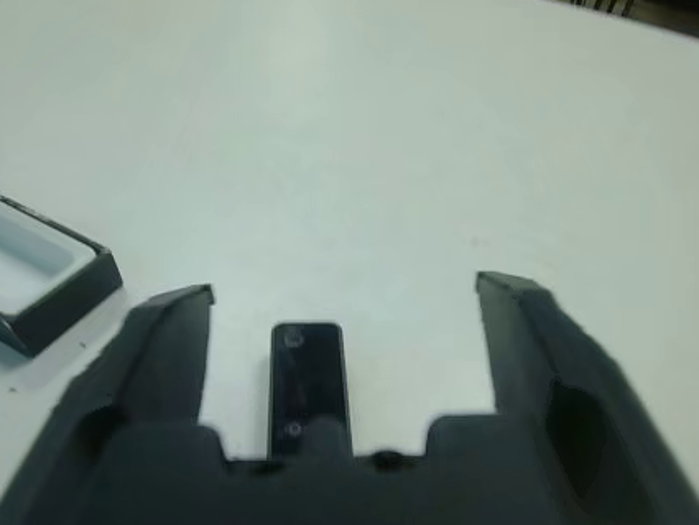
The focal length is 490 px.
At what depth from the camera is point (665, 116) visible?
37.1cm

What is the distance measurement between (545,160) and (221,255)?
0.21 metres

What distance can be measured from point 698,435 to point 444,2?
461 mm

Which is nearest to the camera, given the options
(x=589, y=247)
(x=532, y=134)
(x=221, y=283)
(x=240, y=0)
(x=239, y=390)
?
(x=239, y=390)

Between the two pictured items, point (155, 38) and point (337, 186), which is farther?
point (155, 38)

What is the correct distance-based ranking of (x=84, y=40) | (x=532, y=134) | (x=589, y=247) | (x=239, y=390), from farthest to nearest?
(x=84, y=40), (x=532, y=134), (x=589, y=247), (x=239, y=390)

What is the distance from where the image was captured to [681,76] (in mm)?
422

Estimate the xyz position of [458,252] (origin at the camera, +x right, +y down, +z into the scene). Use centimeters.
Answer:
(5.5, -0.5, 24.8)

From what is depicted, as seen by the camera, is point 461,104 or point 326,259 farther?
point 461,104

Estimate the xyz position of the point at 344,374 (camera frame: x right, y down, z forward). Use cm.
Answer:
(-0.2, 4.0, 17.3)

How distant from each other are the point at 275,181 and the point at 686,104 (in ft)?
1.06

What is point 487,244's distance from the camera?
254mm

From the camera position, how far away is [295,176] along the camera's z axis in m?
0.28

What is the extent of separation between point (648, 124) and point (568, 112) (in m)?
0.06

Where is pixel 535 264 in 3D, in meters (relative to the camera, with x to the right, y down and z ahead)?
(0.093, 0.001, 0.247)

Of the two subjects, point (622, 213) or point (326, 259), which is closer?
point (326, 259)

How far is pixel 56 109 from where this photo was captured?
0.32 m

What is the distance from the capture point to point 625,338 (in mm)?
217

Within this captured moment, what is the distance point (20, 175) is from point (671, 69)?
0.49 meters

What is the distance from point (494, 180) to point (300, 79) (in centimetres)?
16.6

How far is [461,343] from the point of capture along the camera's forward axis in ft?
0.68

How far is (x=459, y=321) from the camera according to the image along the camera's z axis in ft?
0.71

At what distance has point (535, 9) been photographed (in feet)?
1.69
